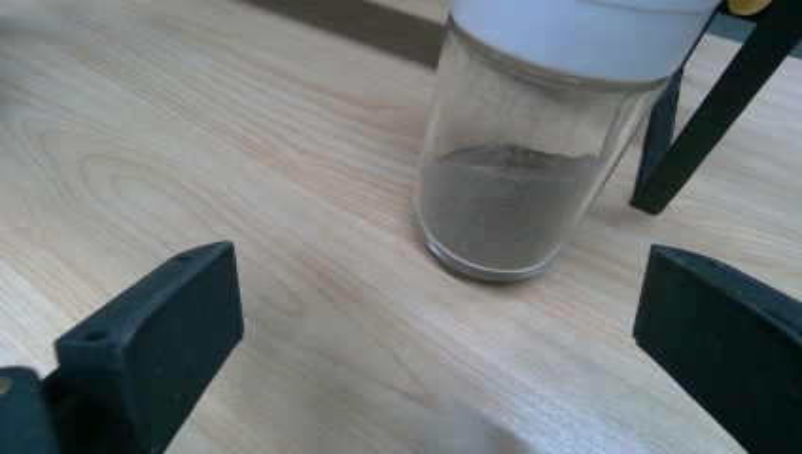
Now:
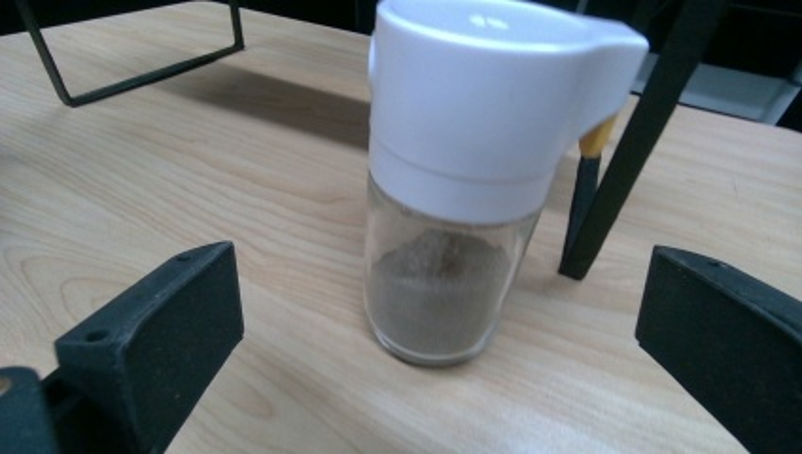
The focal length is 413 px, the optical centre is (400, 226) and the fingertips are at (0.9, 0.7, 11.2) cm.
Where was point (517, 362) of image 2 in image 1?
[582, 290]
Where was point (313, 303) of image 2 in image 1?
[353, 206]
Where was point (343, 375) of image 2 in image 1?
[384, 281]
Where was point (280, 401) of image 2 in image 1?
[313, 301]
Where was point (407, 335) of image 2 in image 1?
[466, 239]
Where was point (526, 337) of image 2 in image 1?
[593, 266]
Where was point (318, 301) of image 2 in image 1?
[359, 204]
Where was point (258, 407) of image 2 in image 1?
[288, 304]
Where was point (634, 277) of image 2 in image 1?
[717, 218]
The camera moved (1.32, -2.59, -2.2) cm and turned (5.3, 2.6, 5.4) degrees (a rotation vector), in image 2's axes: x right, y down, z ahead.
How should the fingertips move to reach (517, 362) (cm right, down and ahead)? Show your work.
Match in image 1: (582, 290)
Lens distortion: small
Corrected for the turn = (582, 290) rotated by (-5.3, -2.6, -5.4) degrees = (570, 311)
Parallax in x = 570 - 517 = 53 px
Pixels from centre = 570 - 400 = 170 px
Depth = (focal length * move right - pixels from centre * move ahead) / parallax = (413 * 1.32 - 170 * (-2.2)) / 53 = (545.16 - (-374)) / 53 = 919.16 / 53 = 17.3 cm
Right of the camera = (x - centre x) * depth / focal length = (517 - 400) * 17.3 / 413 = 4.9 cm
Down from the camera = (y - centre y) * depth / focal length = (362 - 226) * 17.3 / 413 = 5.7 cm
From the fingertips = (right, down, depth) - fingertips = (4.9, 5.7, 17.3) - (0.9, 0.7, 11.2) = (4.0, 5.0, 6.1) cm
Would closing now pinch that exact spot? no
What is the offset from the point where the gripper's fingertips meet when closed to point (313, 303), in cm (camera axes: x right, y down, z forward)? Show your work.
Match in image 1: (353, 206)
Lens distortion: small
Corrected for the turn = (353, 206) rotated by (-5.3, -2.6, -5.4) degrees = (334, 250)
Parallax in y = 250 - 303 = -53 px
Pixels from centre = 250 - 226 = 24 px
Depth = (focal length * move down - pixels from centre * move ahead) / parallax = (413 * (-2.59) - 24 * (-2.2)) / (-53) = (-1069.67 - (-52.8)) / (-53) = -1016.87 / (-53) = 19.2 cm
Right of the camera = (x - centre x) * depth / focal length = (313 - 400) * 19.2 / 413 = -4.0 cm
Down from the camera = (y - centre y) * depth / focal length = (303 - 226) * 19.2 / 413 = 3.6 cm
From the fingertips = (right, down, depth) - fingertips = (-4.0, 3.6, 19.2) - (0.9, 0.7, 11.2) = (-4.9, 2.9, 8.0) cm
Would closing now pinch that exact spot? no
